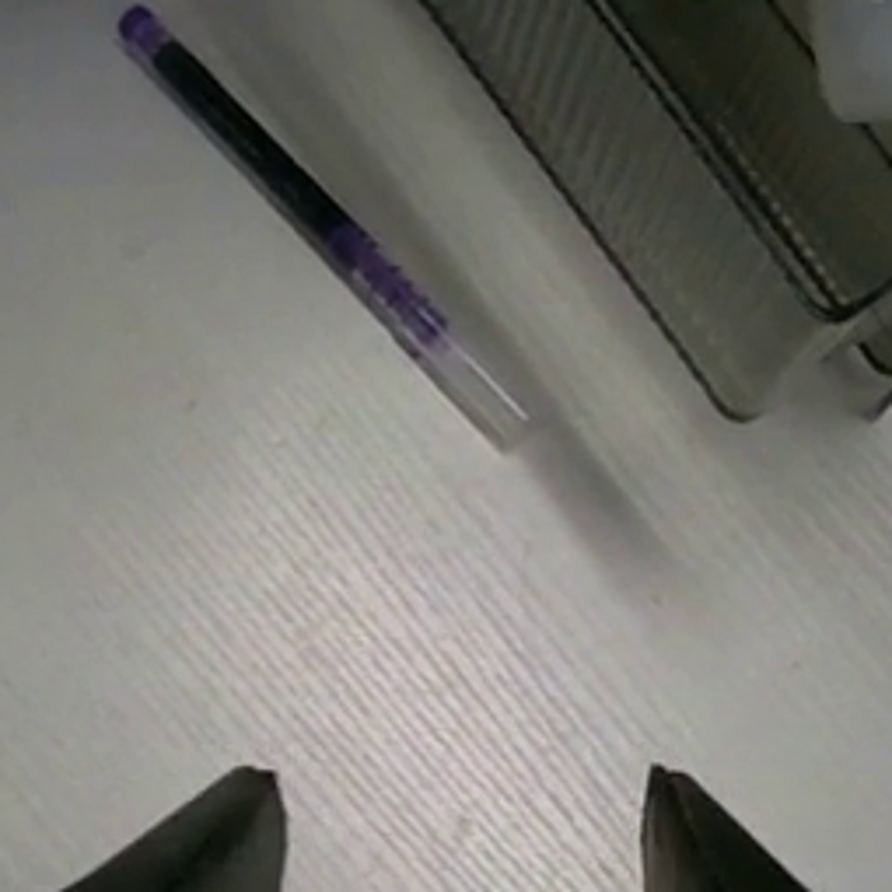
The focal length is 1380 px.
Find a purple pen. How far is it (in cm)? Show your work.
Pixel: (327, 232)
Opposite edges: (124, 11), (518, 433)
Size in pixels = √((518 - 124)² + (433 - 11)²) = 577 px
Real size ≈ 14.1 cm
Distance = focal length × real size / size in pixels = 1380 × 14.1 / 577 = 33.7 cm
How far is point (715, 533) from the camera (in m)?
0.333
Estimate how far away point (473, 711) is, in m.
0.312
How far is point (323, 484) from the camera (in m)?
0.318
